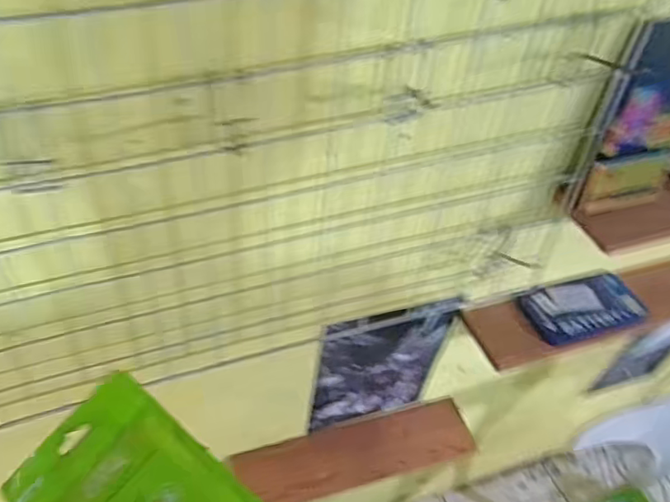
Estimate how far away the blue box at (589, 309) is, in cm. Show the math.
Edges: (528, 322), (635, 295)
Actual span ~ 15.3 cm
Apparent span = sqrt((635 - 528)**2 + (322 - 295)**2) = 110 px
Focal length ~ 580 px
Depth = focal length * actual span / apparent span = 580 * 15.3 / 110 = 80.7 cm
